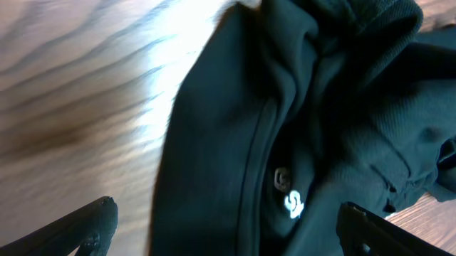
- lateral and vertical end effector move to the cloth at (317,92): right: 56 mm and up: 30 mm
- the cloth distance to camera: 144 mm
